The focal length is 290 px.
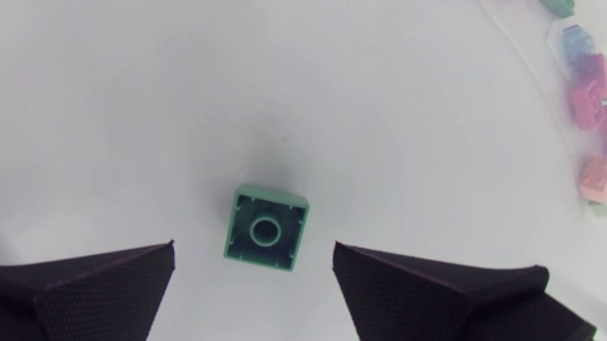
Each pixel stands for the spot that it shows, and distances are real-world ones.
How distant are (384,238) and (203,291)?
0.338 feet

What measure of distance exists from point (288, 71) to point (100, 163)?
4.48 inches

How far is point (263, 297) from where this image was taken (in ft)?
0.48

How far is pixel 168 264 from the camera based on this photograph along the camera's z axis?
0.310 ft

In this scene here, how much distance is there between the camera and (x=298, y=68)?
135 mm

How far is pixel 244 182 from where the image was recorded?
0.14 m

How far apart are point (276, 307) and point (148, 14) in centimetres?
17.9

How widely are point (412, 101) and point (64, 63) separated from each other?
0.20 meters

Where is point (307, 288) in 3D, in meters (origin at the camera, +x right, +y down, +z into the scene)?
(0.004, 0.064, 0.147)

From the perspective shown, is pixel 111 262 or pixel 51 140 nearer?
pixel 111 262

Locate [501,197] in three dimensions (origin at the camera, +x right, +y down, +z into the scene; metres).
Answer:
(0.129, 0.016, 0.153)

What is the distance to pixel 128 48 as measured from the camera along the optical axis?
0.12 meters

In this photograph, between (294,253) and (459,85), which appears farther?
(459,85)

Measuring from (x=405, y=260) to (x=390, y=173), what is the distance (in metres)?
0.08

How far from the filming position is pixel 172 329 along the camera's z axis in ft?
0.47

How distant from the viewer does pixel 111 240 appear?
0.14 m

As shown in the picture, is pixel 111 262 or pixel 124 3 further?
pixel 124 3

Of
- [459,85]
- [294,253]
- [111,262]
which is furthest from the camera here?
[459,85]

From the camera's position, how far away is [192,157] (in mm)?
135

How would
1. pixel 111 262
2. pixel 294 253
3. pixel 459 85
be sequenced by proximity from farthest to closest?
pixel 459 85 > pixel 294 253 > pixel 111 262

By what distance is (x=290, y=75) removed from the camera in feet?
0.44

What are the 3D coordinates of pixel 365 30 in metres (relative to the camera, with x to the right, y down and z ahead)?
(0.034, -0.072, 0.135)

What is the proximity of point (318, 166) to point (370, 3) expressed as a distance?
93mm
